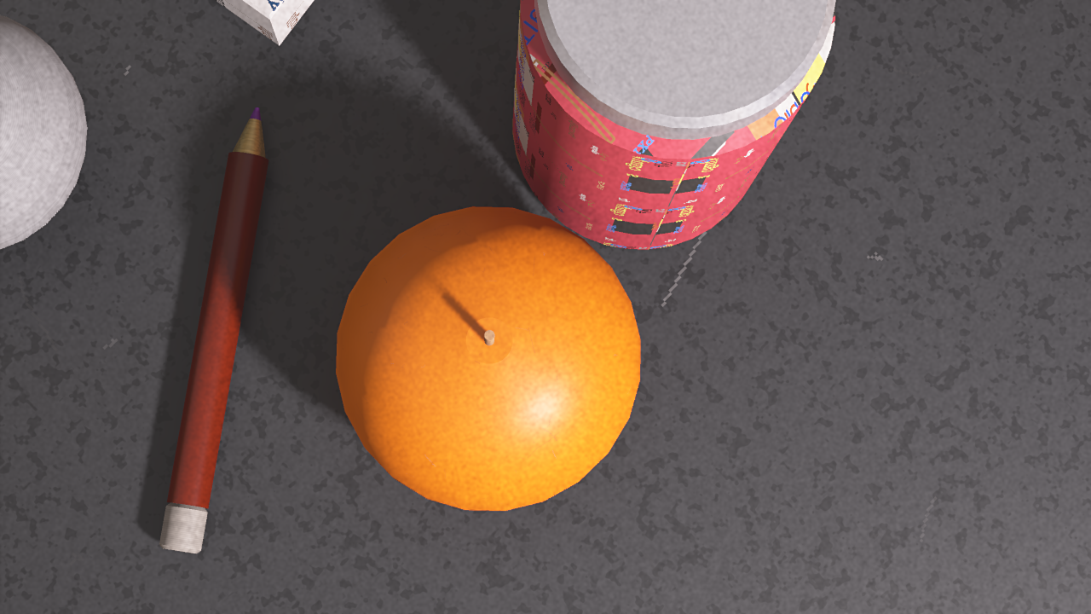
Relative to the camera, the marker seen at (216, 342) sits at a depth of 57 centimetres.
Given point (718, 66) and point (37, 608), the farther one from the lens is point (37, 608).
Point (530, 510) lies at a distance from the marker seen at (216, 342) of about 10 centimetres.
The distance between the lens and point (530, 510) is 58 centimetres.
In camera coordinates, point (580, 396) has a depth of 52 centimetres.
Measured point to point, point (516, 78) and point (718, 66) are 9 centimetres apart.
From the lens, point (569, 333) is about 51 centimetres away.
